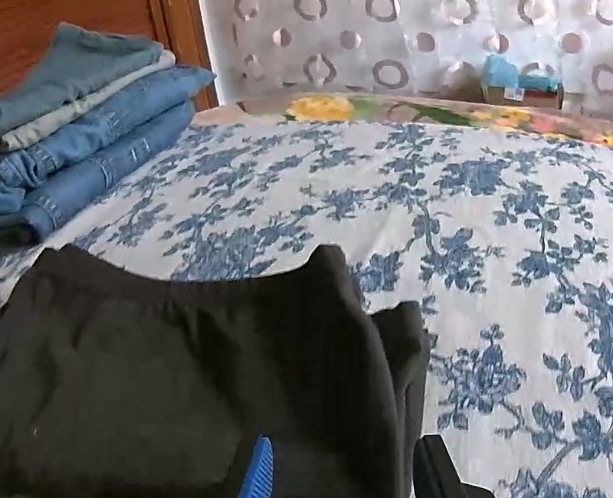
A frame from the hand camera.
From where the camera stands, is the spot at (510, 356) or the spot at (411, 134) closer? the spot at (510, 356)
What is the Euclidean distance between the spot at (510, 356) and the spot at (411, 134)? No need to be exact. roughly 28 centimetres
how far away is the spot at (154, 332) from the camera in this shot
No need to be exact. roughly 22 centimetres
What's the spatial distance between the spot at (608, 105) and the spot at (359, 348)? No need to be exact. roughly 188 centimetres
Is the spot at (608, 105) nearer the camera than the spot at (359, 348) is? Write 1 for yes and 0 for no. 0
